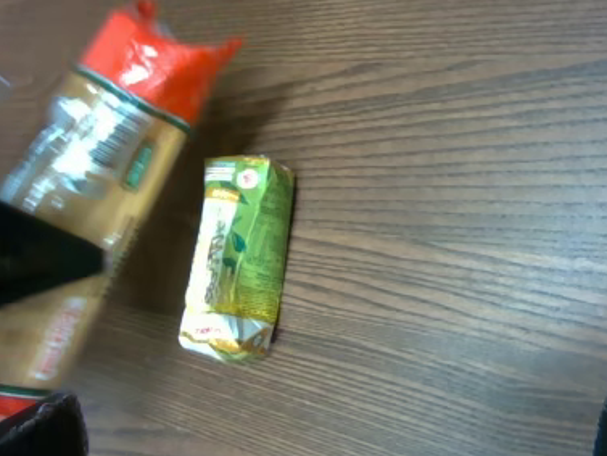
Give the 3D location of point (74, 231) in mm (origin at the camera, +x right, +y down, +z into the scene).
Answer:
(-136, 2, 321)

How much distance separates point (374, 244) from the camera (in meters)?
0.344

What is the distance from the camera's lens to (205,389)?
15.40 inches

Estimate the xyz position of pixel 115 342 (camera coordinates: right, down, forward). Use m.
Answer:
(-0.154, 0.094, 0.441)

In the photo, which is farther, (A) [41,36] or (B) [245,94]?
(A) [41,36]

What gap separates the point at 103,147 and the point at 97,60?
0.051m

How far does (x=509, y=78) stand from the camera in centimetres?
31.7

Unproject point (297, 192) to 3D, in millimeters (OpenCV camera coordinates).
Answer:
(-4, -26, 378)

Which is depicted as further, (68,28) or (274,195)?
(68,28)

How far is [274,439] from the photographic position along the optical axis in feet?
1.175

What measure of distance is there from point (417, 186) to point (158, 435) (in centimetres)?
27.2

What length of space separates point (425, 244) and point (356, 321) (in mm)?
68

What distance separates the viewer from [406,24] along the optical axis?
1.167 feet

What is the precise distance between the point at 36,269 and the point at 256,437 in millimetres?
181

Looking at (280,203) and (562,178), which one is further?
(280,203)

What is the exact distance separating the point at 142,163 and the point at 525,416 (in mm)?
268

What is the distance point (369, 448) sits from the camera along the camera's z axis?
0.326 m

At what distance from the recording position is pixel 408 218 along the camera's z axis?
13.21 inches

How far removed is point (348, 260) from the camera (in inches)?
13.84

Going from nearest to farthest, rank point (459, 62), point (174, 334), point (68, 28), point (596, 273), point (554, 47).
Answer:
point (596, 273) → point (554, 47) → point (459, 62) → point (174, 334) → point (68, 28)

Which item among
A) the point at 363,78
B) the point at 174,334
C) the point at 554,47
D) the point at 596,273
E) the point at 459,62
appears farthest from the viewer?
the point at 174,334

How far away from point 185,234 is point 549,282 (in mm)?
270

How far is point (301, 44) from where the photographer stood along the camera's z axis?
15.58 inches
